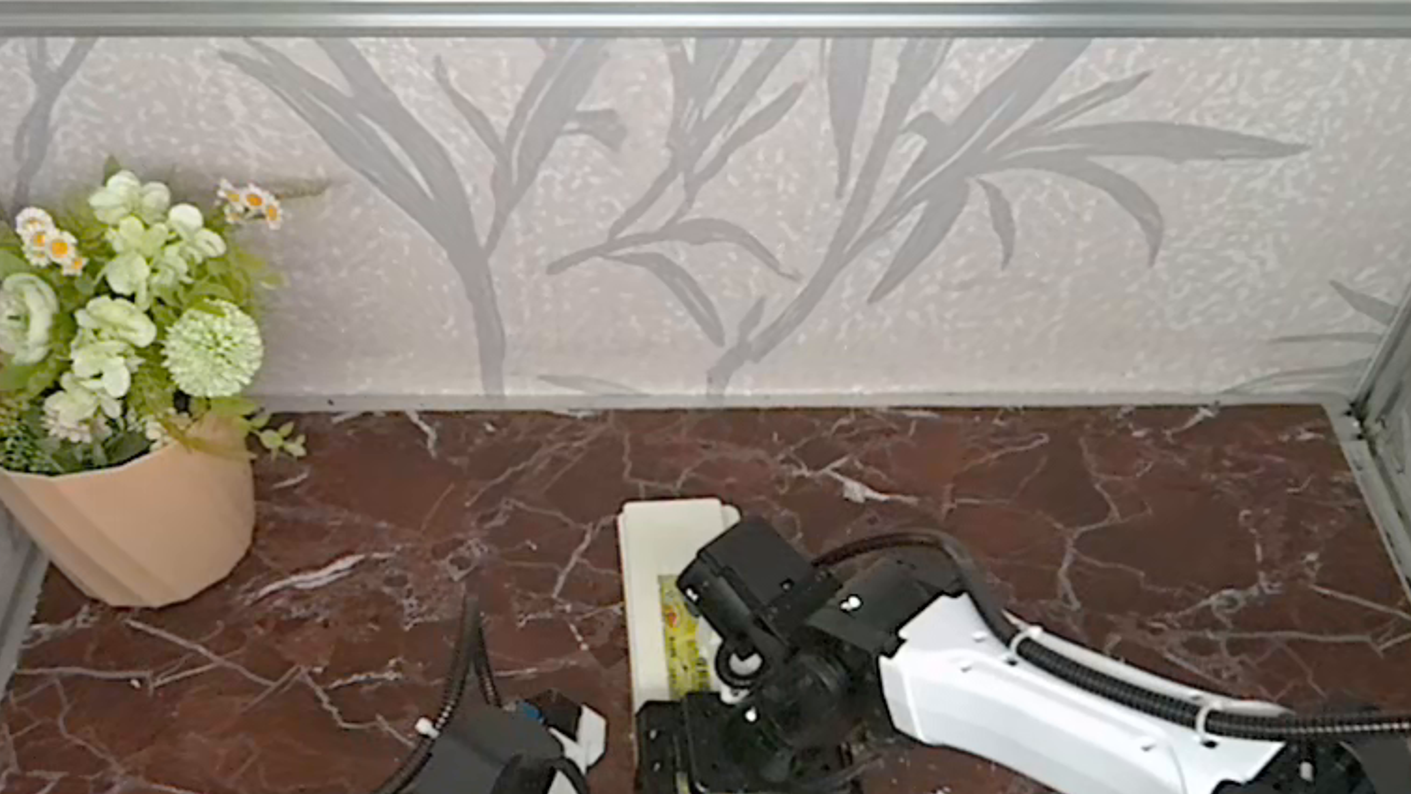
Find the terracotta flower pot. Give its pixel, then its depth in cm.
(172, 522), 97.0 cm
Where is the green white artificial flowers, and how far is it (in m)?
(122, 331), 0.880 m
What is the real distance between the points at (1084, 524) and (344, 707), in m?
0.62
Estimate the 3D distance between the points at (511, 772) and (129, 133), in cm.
64.9
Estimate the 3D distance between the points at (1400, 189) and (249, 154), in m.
0.92
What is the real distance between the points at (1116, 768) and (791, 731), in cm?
23.0
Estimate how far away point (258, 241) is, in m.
1.14
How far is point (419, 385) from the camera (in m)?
1.26
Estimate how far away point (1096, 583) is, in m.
1.11
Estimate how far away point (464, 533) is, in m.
1.15
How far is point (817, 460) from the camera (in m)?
1.20
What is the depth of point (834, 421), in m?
1.23
